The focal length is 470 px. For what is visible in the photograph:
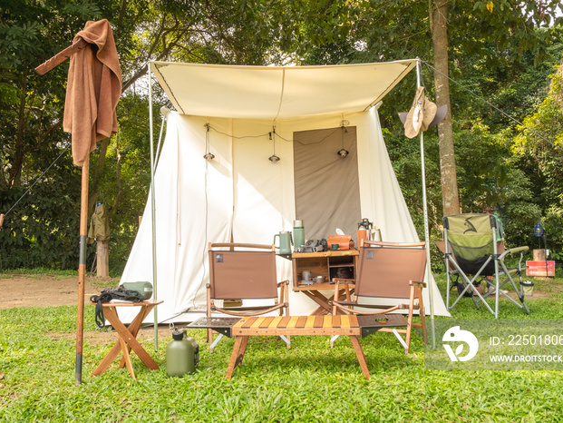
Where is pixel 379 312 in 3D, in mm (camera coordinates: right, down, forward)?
(633, 654, 3038)

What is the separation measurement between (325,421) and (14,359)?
212 centimetres

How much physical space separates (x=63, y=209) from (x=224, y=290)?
709 cm

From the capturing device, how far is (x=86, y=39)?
8.58 ft

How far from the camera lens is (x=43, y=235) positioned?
9.11m

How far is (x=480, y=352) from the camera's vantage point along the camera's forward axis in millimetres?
2915

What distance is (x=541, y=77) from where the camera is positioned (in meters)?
11.6

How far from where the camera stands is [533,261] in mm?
7785

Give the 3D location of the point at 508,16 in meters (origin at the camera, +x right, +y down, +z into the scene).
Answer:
(2.41, -2.07, 4.99)

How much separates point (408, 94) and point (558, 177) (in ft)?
19.2

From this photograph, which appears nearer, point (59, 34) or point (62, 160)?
point (59, 34)

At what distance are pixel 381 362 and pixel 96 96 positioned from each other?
233cm

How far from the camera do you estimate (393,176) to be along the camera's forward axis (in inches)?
181

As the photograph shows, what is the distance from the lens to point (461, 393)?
86.7 inches

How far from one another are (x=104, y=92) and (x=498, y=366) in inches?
109

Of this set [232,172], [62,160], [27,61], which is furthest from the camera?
[62,160]

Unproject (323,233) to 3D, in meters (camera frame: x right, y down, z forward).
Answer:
(0.42, 0.22, 4.69)

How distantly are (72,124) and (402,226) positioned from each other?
9.92 ft

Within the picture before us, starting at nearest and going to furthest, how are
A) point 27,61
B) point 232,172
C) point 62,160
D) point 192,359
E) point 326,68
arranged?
1. point 192,359
2. point 326,68
3. point 232,172
4. point 27,61
5. point 62,160

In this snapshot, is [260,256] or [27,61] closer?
[260,256]

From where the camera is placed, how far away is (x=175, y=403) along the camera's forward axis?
2214 millimetres

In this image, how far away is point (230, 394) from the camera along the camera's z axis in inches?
91.0

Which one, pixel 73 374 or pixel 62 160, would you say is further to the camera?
pixel 62 160
